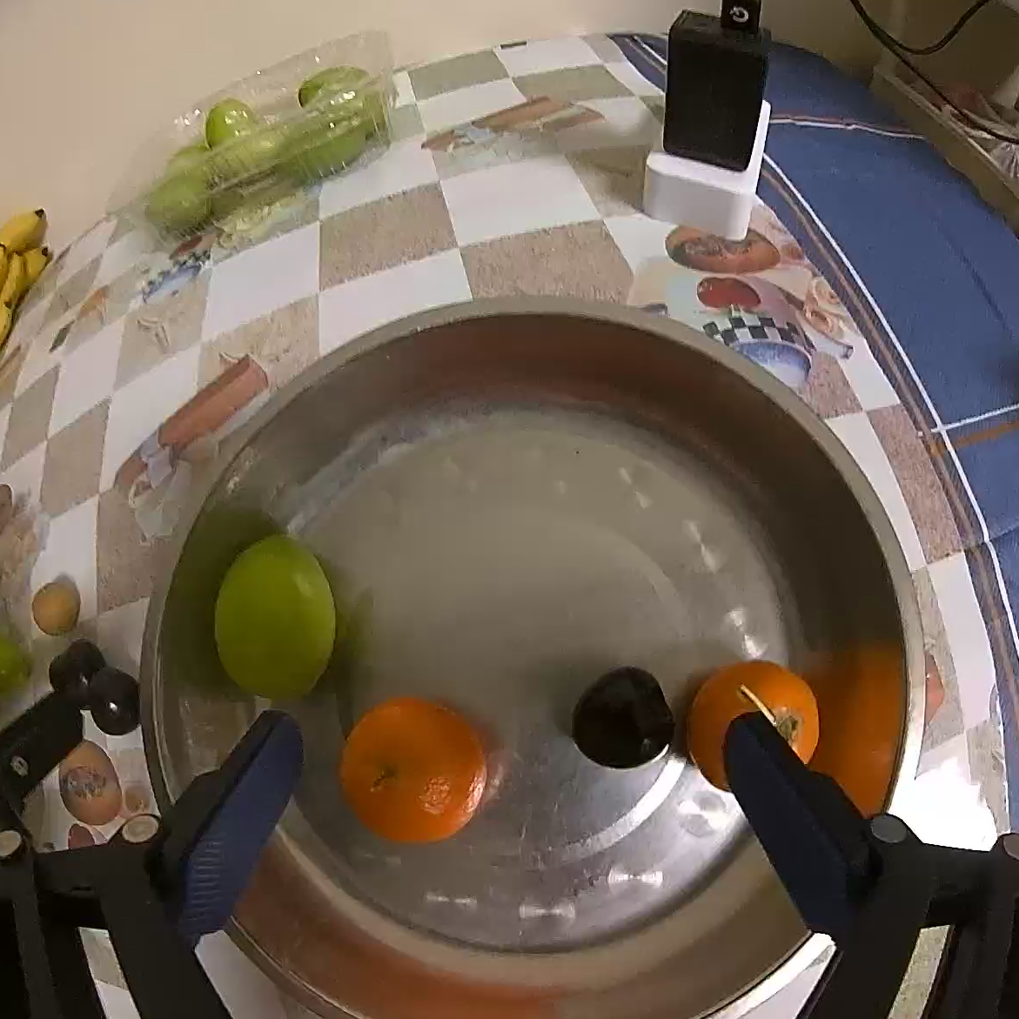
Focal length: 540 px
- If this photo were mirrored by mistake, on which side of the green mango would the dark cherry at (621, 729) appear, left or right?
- left
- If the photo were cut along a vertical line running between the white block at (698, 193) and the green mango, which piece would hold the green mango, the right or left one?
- left
